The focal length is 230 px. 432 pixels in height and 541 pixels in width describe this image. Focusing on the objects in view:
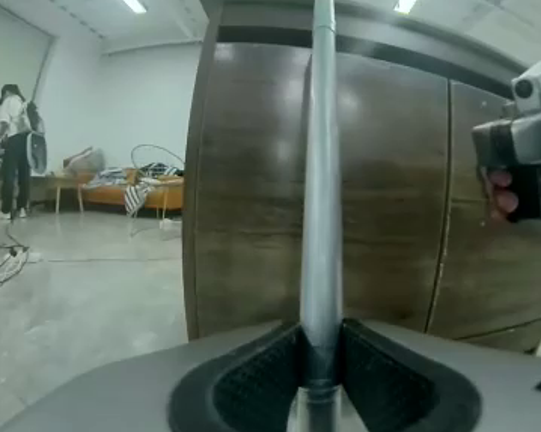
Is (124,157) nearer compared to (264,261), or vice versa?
(264,261)

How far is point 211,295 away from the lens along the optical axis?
331 mm

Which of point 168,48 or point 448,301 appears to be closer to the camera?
point 448,301

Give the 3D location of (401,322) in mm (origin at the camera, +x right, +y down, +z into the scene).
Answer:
(203, 178, 308)

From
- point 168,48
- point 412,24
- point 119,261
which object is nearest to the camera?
point 412,24

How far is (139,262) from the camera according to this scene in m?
1.304

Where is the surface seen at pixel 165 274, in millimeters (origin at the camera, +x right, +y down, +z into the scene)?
(-554, 304, 1164)

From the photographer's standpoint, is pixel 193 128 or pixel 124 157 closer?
pixel 193 128

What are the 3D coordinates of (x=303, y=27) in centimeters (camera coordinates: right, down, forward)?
(3.7, -28.2, 27.6)

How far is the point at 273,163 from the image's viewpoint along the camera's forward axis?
0.992 ft

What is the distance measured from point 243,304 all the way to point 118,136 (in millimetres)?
4111

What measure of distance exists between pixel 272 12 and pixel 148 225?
2600mm

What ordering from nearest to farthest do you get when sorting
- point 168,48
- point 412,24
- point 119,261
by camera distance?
point 412,24 < point 119,261 < point 168,48

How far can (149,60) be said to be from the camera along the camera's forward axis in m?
3.174

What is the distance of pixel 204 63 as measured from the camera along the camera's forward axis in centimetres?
29.5

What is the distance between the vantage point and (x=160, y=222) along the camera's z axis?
261.1 cm

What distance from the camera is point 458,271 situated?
288 mm

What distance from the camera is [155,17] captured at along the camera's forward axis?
265.1 cm

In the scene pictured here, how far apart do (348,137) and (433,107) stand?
152 millimetres

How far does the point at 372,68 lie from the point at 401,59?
0.059 metres

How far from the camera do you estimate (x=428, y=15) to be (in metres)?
1.820

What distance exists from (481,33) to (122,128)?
218.84 inches

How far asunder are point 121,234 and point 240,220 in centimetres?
210.0
